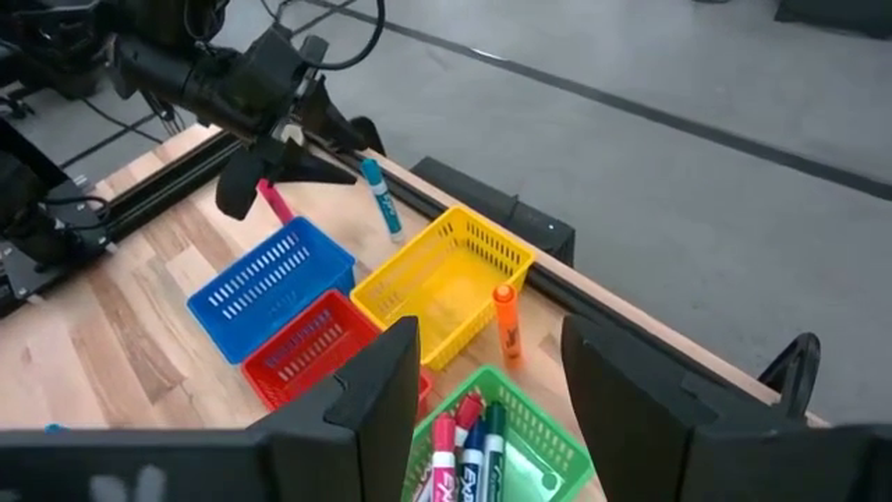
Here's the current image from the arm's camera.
Input: Determine if the marker at 370,166 is positioned left of the end effector. True or false?
Output: true
Input: Give the along-axis distance from the fingertip plane to the marker at 370,166. Give it in mm.
Output: 371
